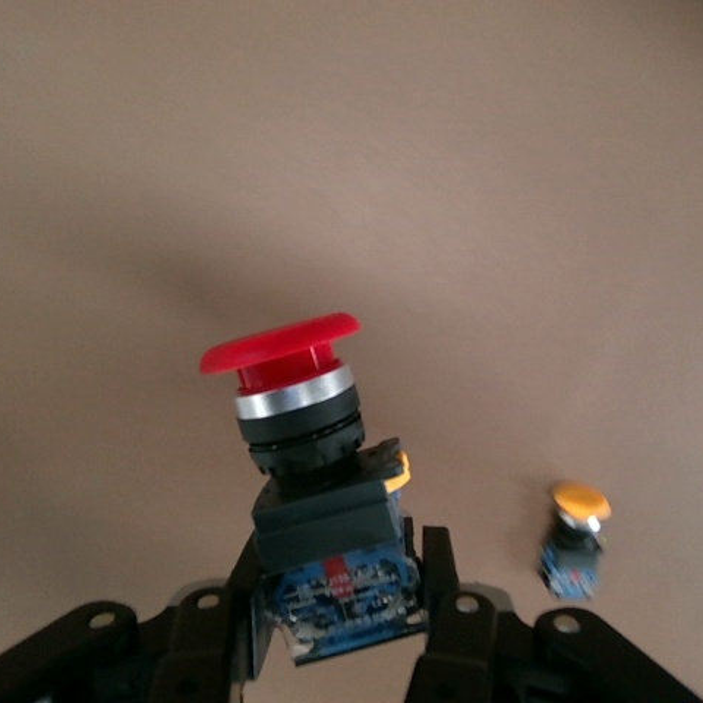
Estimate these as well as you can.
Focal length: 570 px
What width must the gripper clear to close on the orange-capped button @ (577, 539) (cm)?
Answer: About 4.1 centimeters.
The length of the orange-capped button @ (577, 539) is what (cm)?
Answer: About 8.7 centimeters.
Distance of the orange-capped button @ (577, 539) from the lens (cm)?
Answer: About 42.0 centimeters.
